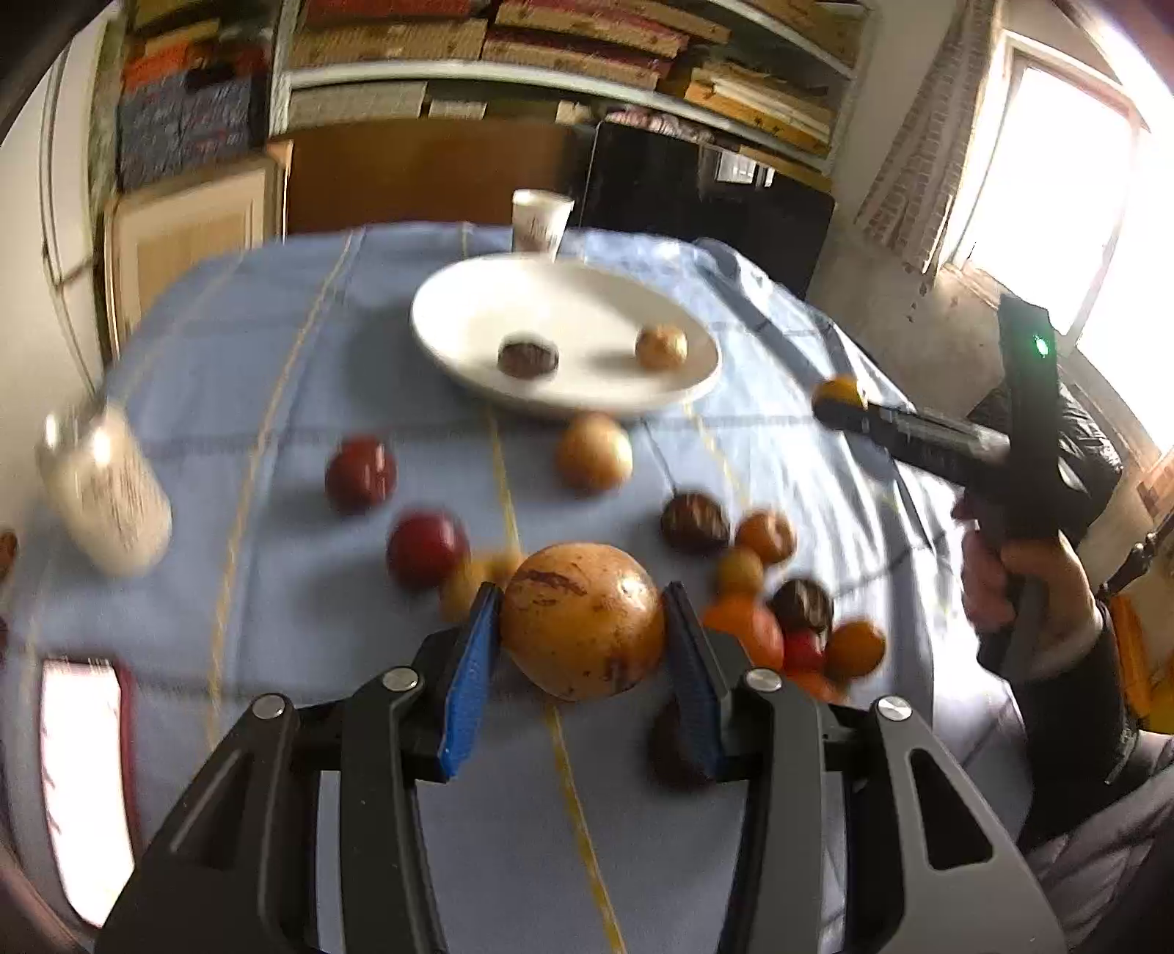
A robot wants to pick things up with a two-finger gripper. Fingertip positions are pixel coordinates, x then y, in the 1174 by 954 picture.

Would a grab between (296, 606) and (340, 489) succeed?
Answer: No

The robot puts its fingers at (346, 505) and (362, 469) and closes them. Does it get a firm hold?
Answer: No

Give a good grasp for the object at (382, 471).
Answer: [[310, 502], [416, 476]]

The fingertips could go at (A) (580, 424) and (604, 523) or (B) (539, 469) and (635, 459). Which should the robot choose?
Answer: B

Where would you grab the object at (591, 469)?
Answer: [[539, 450], [645, 484]]

